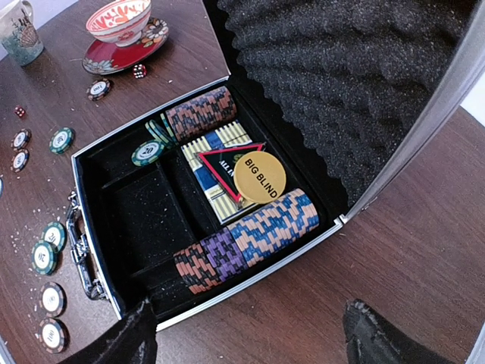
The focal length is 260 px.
If the wrist camera were rolled a full turn about its viewing axis before the shot, which side of the green chip at (x=44, y=258) would the red die at (x=139, y=70) appear on, left or right? -> Right.
With one ping from a sonar on the camera, would it pick up the echo off the red die at (x=139, y=70) after the one off the green chip at (x=44, y=258)? -> Yes.
Seen from in front of a backlit sign showing this photo, does the green chip at (x=44, y=258) appear to the right or left of the red die at (x=139, y=70)? -> Left.
